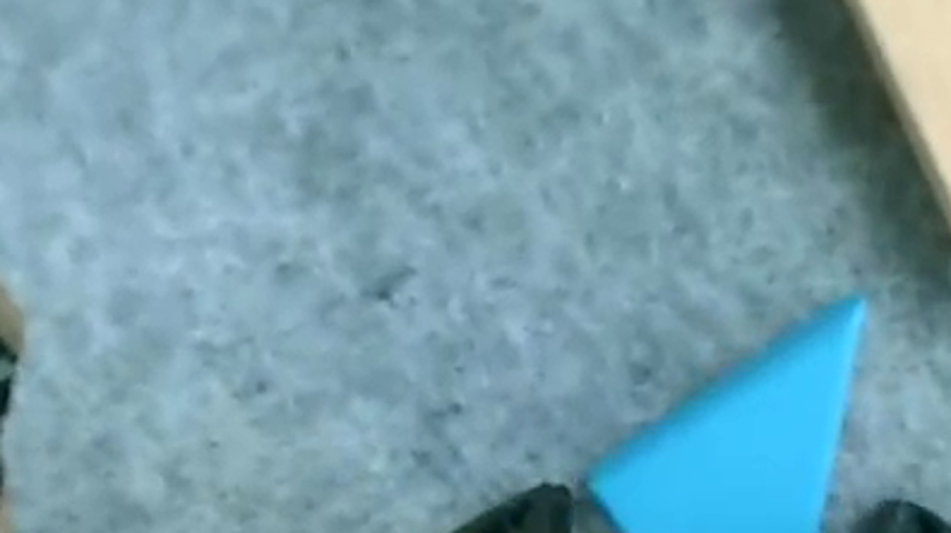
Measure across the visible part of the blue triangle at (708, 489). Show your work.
Physical size ≈ 2.4 cm
Endpoints: (593, 466), (822, 512)
Size in pixels = √((822 − 593)² + (512 − 466)²) = 234 px
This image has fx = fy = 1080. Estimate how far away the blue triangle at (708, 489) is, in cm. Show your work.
Depth = focal length × physical size / size in pixels = 1080 × 2.4 / 234 = 11.1 cm
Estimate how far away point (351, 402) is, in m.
0.117
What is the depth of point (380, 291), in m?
0.115
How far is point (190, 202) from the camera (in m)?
0.114
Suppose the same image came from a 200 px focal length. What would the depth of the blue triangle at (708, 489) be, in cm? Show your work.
Depth = focal length × physical size / size in pixels = 200 × 2.4 / 234 = 2.1 cm
